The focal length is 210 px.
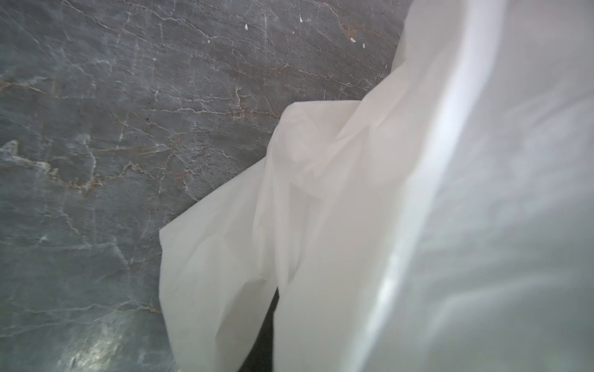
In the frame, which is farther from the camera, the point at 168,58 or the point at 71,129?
the point at 168,58

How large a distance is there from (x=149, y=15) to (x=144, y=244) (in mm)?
129

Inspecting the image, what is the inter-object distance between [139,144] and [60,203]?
0.042 meters

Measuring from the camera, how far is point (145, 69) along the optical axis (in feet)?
0.405

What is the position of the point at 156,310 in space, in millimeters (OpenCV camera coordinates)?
(-74, 66, 110)

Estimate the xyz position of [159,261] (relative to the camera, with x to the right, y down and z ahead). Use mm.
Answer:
(-75, 43, 114)

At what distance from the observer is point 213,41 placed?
0.144 metres

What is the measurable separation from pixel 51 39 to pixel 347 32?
0.213 metres

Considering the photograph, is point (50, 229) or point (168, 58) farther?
point (168, 58)

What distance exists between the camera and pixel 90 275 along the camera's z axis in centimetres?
10.1

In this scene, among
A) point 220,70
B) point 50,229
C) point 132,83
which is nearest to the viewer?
point 50,229

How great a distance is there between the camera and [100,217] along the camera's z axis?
105 mm

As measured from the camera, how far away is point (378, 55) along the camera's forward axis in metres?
0.222

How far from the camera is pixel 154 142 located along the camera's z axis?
4.73 inches

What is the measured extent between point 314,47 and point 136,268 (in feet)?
0.644

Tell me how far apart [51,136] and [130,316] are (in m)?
0.092

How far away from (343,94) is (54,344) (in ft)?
0.747

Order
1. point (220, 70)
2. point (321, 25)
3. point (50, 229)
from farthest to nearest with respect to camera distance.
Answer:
point (321, 25) → point (220, 70) → point (50, 229)

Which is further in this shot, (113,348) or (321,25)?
(321,25)

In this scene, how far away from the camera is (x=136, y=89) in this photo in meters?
0.120

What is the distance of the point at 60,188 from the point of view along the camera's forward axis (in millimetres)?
100

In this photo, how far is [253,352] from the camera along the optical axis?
5.9 cm

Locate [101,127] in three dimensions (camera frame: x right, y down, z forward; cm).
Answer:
(-10.4, -2.5, 11.1)
